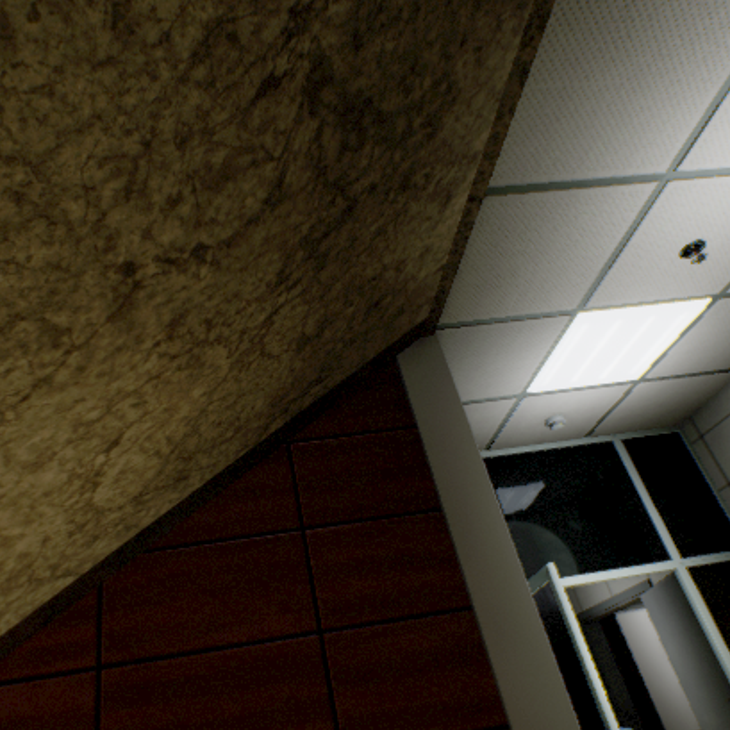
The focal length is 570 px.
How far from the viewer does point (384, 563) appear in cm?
278

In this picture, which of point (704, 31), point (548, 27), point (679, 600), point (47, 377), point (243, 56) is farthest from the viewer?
point (679, 600)

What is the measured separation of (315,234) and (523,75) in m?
1.06

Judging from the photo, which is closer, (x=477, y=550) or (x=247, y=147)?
(x=247, y=147)

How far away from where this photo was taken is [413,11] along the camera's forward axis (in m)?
1.73

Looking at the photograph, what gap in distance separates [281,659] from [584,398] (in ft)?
11.6

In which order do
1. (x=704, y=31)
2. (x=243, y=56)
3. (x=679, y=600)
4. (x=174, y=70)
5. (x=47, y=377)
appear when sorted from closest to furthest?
(x=174, y=70), (x=243, y=56), (x=47, y=377), (x=704, y=31), (x=679, y=600)

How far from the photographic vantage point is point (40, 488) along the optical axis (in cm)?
175

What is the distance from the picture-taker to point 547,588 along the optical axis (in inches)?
159

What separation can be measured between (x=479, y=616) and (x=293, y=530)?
0.96m

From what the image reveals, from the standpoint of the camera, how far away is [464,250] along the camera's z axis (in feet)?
10.6

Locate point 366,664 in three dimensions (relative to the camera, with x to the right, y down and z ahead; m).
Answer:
(0.00, 1.36, 2.49)

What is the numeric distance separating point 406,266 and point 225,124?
146 cm

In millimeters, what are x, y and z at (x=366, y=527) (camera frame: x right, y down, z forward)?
(-1, 836, 2872)

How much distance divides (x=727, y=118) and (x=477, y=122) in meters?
1.32

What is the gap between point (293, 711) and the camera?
91.7 inches

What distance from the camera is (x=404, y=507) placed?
2.97 m

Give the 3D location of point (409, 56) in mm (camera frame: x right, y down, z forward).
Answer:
(120, -919, 1836)

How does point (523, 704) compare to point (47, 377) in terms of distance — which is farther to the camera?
point (523, 704)

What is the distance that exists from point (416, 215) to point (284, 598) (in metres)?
1.84

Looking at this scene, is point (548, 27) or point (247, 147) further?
point (548, 27)

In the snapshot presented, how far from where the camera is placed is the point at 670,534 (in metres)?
5.29

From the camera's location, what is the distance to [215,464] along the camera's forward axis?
262 cm
